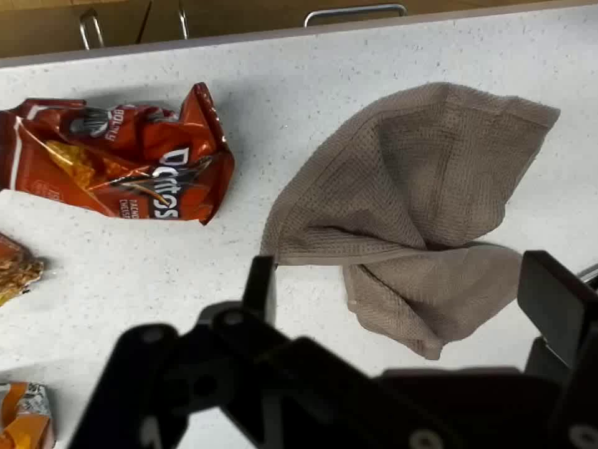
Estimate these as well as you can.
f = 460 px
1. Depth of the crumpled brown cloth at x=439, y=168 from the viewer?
Around 16 inches.
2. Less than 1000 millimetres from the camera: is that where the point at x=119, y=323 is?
Yes.
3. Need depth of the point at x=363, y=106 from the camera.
Around 14 inches.
